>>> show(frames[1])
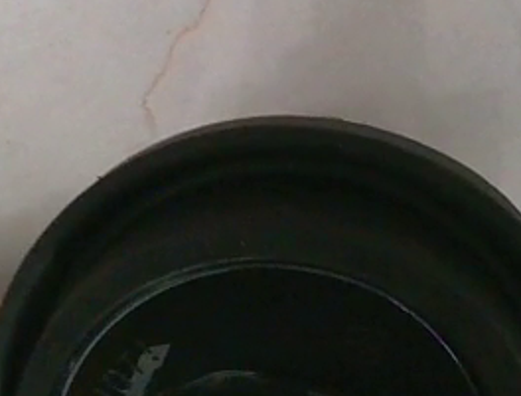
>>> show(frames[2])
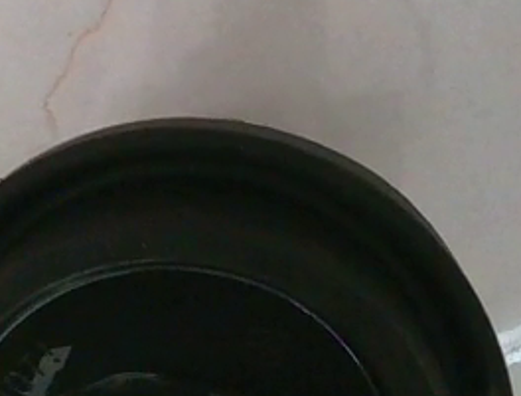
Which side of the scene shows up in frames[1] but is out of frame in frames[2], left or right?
left
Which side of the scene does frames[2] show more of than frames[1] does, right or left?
right
